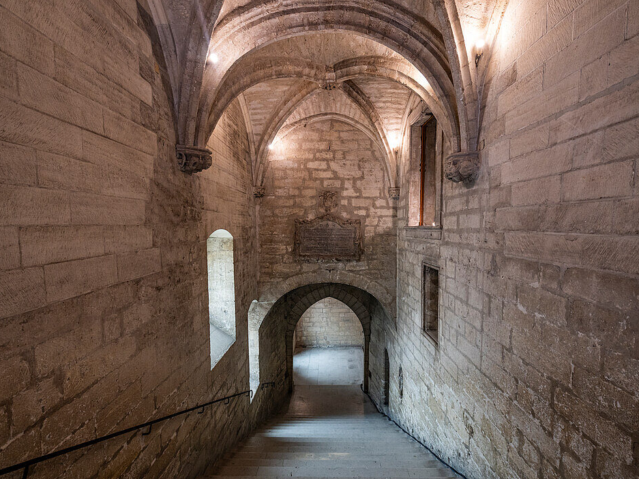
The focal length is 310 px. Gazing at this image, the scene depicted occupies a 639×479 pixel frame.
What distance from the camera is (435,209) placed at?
4.85 m

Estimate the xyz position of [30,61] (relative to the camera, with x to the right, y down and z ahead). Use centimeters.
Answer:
(-138, -85, 159)

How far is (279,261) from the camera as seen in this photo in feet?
22.6

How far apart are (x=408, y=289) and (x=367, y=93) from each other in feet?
12.1

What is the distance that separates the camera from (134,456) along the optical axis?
7.84 feet

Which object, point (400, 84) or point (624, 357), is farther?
point (400, 84)

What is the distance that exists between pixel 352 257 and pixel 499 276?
428cm

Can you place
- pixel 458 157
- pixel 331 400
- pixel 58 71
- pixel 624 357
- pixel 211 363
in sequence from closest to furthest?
pixel 624 357 < pixel 58 71 < pixel 458 157 < pixel 211 363 < pixel 331 400

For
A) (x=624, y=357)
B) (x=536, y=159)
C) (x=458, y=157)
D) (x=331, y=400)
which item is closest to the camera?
(x=624, y=357)

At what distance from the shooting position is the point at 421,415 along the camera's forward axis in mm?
4721

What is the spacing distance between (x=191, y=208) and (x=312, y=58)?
293 cm

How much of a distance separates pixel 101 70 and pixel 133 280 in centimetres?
144

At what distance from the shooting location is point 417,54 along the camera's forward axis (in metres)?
3.37

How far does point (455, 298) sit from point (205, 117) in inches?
132

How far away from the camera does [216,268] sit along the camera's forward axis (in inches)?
210

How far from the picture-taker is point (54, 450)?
1.73m

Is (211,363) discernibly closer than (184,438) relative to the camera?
No

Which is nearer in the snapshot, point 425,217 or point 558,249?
point 558,249

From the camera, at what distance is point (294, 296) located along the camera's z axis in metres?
8.96

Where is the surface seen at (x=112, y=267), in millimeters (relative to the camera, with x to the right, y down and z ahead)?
(-1393, 190, 2196)

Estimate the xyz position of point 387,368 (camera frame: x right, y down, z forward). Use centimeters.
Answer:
(174, 330, 774)

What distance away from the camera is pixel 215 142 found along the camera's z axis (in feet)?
14.2

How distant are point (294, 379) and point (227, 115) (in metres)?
8.04
